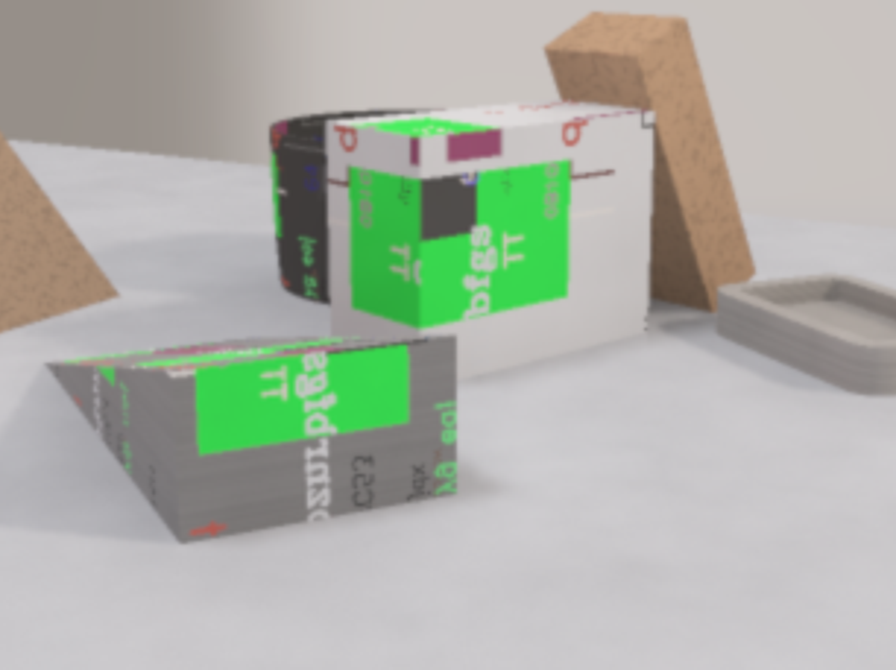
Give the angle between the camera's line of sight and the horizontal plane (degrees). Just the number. 15
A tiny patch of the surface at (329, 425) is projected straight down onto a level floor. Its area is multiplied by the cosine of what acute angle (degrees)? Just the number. 90
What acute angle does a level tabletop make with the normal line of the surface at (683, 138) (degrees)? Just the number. 0
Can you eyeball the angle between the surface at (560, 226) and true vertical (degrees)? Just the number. 0
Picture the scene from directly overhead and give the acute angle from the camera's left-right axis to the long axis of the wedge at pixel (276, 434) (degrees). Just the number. 65
